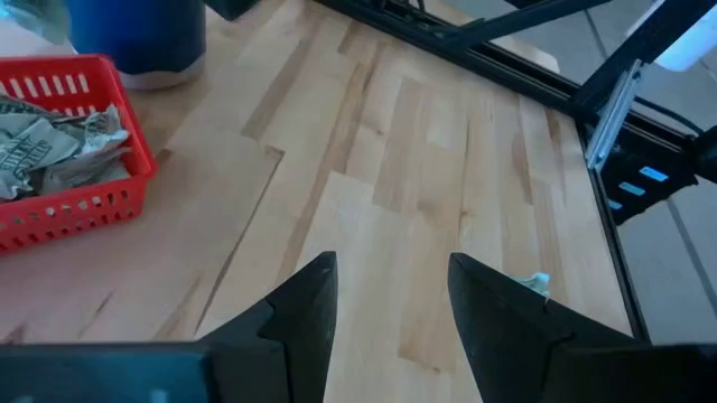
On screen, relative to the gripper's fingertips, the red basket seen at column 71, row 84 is higher.
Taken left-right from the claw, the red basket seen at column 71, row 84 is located 21.0 cm to the left.
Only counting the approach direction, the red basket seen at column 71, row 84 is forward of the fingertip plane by 16.2 cm.
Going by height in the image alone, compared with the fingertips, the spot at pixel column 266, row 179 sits higher.
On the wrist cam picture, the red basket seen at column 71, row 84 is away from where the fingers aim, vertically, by 4.9 cm up.
